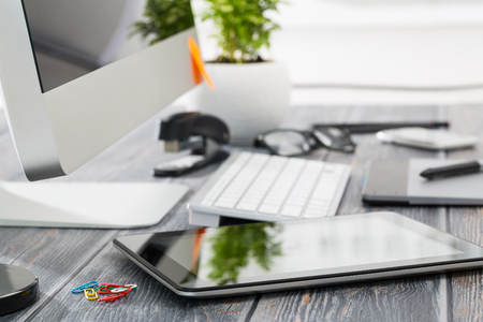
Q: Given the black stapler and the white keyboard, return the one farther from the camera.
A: The black stapler.
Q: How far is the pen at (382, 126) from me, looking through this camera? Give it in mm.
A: 1001 mm.
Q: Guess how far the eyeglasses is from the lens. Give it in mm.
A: 903 mm.
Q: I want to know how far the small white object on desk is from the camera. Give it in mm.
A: 900 mm.
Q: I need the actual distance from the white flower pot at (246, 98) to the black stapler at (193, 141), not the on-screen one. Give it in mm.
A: 82 mm.
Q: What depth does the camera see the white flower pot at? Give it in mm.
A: 927 mm.
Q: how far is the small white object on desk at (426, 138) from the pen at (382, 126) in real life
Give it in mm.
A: 108 mm.
